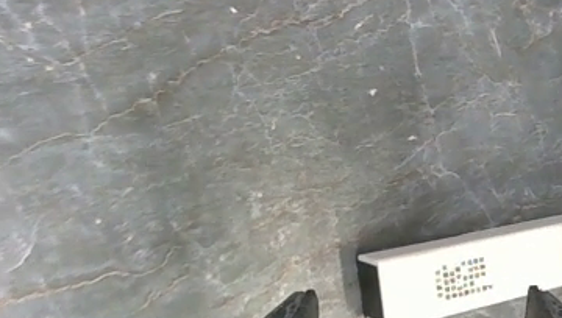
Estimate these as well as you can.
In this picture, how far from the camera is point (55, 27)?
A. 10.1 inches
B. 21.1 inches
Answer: A. 10.1 inches
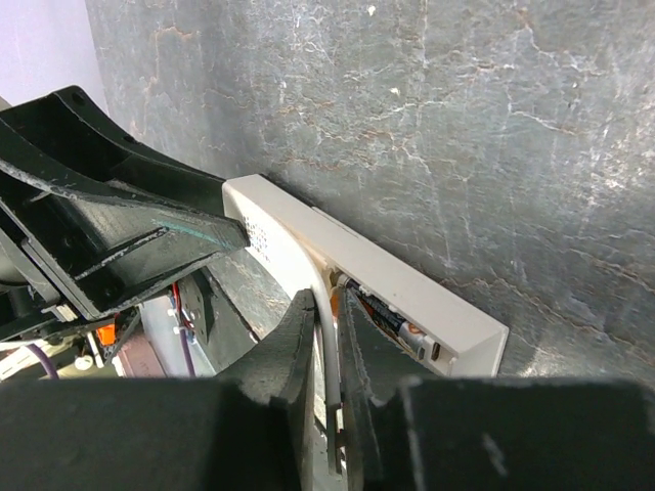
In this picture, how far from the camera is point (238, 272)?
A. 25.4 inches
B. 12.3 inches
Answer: B. 12.3 inches
